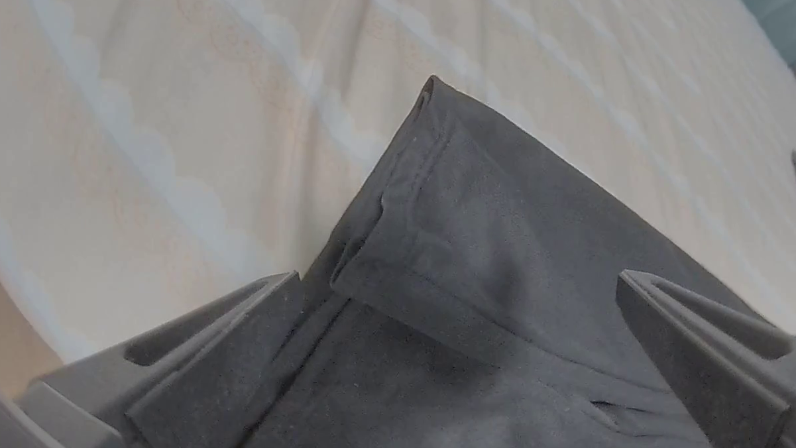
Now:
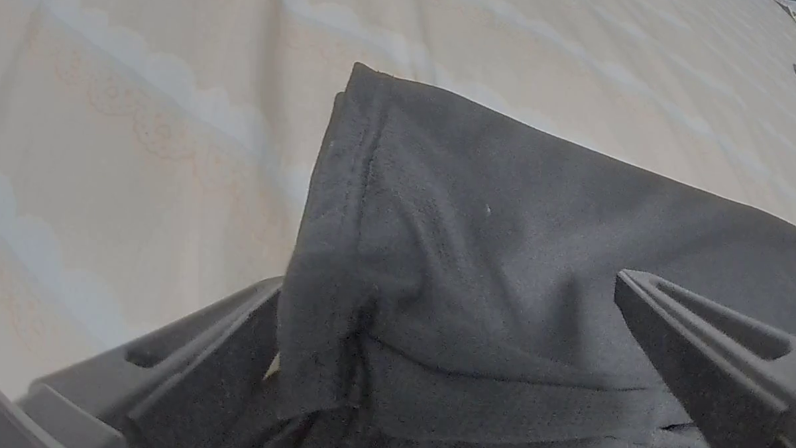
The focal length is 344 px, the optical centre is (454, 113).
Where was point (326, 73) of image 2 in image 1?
[400, 68]
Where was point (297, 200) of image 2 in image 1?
[368, 163]
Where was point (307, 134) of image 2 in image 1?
[383, 114]
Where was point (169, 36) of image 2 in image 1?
[281, 1]
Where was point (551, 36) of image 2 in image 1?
[581, 77]
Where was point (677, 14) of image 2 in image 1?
[696, 80]
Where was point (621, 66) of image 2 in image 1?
[631, 117]
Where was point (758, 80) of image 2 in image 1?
[751, 158]
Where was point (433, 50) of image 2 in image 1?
[486, 68]
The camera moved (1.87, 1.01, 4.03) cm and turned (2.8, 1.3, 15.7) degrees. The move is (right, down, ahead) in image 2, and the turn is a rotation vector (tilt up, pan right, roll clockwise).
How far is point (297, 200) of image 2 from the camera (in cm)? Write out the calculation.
Match in image 1: (368, 163)
Lens distortion: too large to triangulate
Depth by eye ≈ 10.5 cm
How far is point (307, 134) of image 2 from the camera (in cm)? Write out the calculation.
Match in image 1: (383, 114)
Lens distortion: small
With the camera's turn undone = (383, 114) rotated by (-2.8, -1.3, -15.7) degrees = (380, 151)
Shift in x = 380 - 307 = 73 px
Pixels from centre = 380 - 454 = -74 px
Depth = (focal length × move right - pixels from centre × move ahead) / shift = (344 × 1.87 - (-74) × 4.03) / 73 = (643.28 - (-298.22)) / 73 = 941.5 / 73 = 12.9 cm
